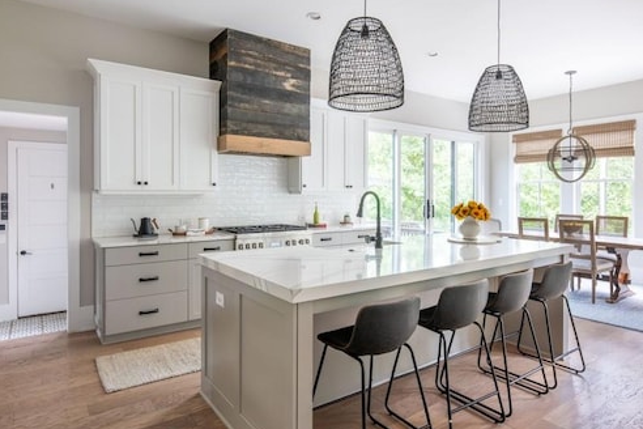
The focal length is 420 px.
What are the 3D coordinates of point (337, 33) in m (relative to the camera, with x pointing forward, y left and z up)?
(4.41, -0.18, 1.93)

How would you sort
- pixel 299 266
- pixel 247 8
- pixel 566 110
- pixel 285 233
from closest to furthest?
1. pixel 299 266
2. pixel 247 8
3. pixel 285 233
4. pixel 566 110

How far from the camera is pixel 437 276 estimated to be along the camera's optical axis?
231 centimetres

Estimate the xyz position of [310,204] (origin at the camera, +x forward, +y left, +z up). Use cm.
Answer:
(555, 13, 13)

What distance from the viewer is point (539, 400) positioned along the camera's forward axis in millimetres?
2657

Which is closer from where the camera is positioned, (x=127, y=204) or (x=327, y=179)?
(x=127, y=204)

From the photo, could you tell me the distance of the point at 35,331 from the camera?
4.31 m

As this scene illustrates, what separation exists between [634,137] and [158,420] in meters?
6.87

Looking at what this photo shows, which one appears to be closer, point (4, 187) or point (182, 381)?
point (182, 381)

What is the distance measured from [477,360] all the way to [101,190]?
140 inches

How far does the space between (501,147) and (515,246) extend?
16.7ft

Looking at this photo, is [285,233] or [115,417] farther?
[285,233]

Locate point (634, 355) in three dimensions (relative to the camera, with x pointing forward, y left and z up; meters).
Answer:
(3.34, -2.60, -1.17)

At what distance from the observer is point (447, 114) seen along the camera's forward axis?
7.13m

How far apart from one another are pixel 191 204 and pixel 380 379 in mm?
2838

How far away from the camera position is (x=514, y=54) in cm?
484

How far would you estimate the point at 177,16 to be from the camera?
405 centimetres

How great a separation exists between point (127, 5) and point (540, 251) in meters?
4.06

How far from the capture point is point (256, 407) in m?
2.15

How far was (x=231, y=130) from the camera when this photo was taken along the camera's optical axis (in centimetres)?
433

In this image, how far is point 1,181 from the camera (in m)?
4.77

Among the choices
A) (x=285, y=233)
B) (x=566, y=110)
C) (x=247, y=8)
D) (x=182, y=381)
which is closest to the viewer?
(x=182, y=381)

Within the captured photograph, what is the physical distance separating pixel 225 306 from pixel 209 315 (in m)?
0.29
